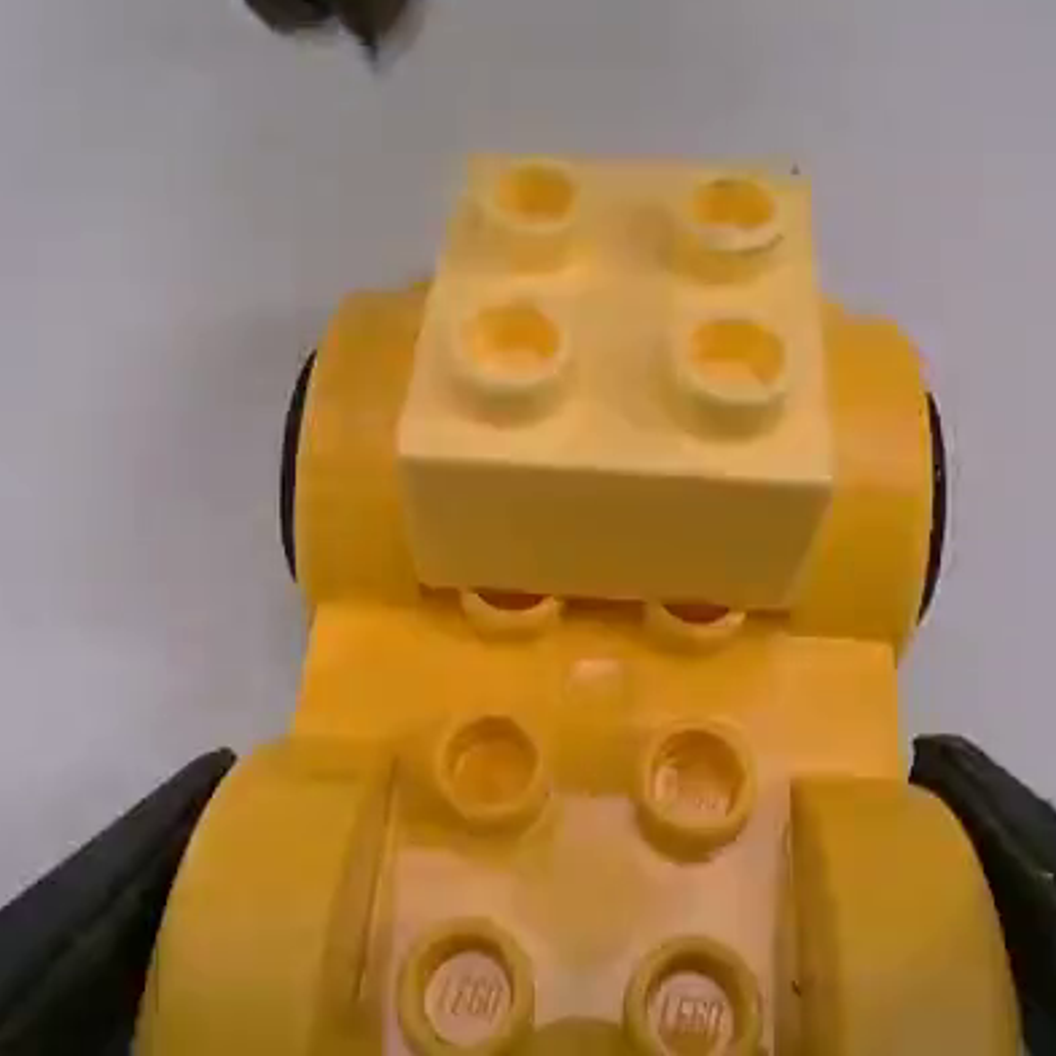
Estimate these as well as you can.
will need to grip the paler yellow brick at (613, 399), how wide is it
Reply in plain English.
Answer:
Maybe 32 millimetres.
